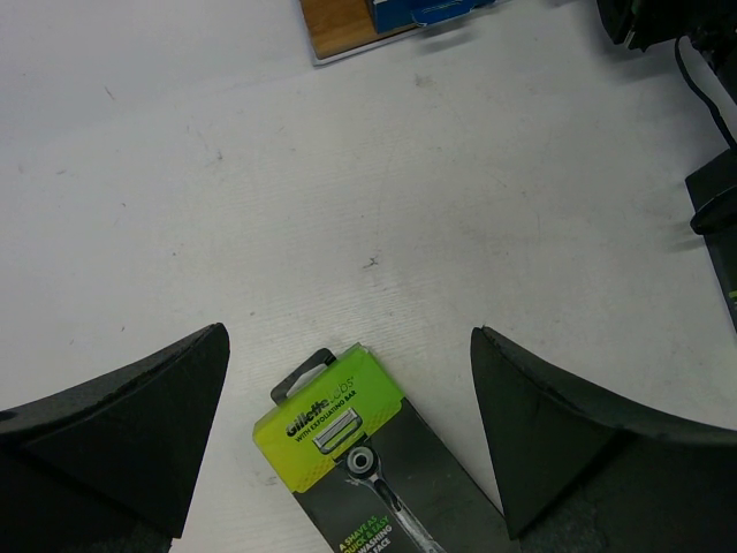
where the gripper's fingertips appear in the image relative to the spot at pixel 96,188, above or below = below
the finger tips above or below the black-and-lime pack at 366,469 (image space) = above
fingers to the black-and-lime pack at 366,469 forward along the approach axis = 0.009 meters
